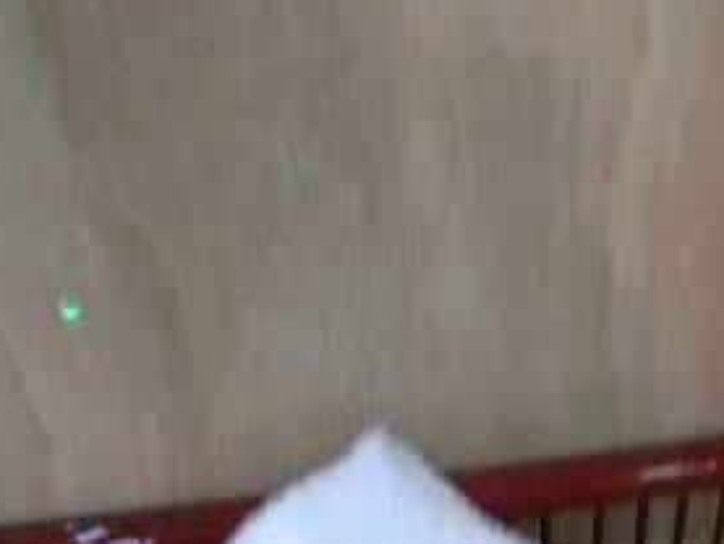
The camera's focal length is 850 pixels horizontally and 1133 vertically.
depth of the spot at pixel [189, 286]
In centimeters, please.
The camera is 30.9 centimeters from the spot at pixel [189, 286].
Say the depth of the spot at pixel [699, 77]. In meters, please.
It's roughly 0.276 meters from the lens.
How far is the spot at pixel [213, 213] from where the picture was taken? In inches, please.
Looks like 11.7 inches.
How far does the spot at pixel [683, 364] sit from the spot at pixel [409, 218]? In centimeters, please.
It comes to 11.9 centimeters.
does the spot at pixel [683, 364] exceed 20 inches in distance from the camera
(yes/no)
no
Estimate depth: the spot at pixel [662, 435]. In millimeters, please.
The camera is 337 millimeters from the spot at pixel [662, 435].
